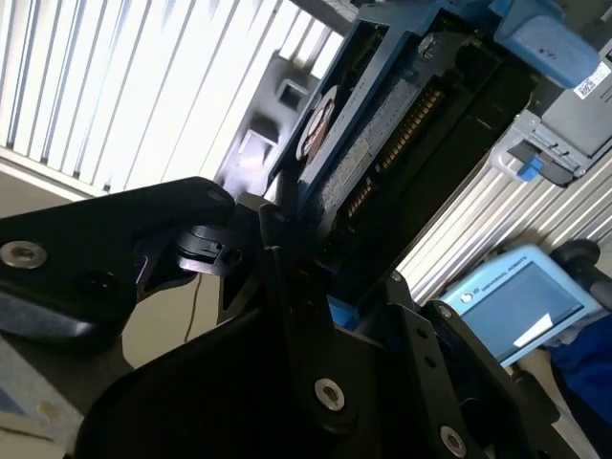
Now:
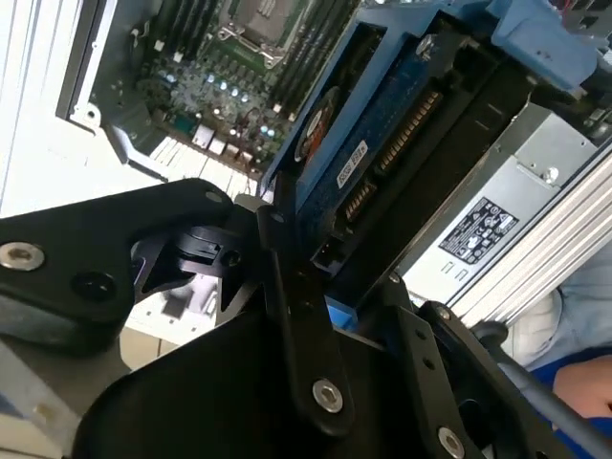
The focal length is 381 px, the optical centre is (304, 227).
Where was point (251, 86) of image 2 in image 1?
out of view
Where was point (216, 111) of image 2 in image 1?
out of view
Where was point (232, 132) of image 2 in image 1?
out of view
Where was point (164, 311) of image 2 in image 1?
hidden
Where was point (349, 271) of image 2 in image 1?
moved
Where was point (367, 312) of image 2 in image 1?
on the gripper
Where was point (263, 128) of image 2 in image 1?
out of view
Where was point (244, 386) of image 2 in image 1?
on the gripper
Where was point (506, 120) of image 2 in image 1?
on the gripper
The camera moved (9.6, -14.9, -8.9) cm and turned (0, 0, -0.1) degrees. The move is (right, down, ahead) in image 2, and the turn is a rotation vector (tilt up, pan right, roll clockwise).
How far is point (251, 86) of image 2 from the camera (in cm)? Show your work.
Same point in image 1: out of view, so can't triangulate
Depth ≈ 43.1 cm
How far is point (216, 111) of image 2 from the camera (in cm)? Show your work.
Same point in image 1: out of view, so can't triangulate
Depth ≈ 43.5 cm
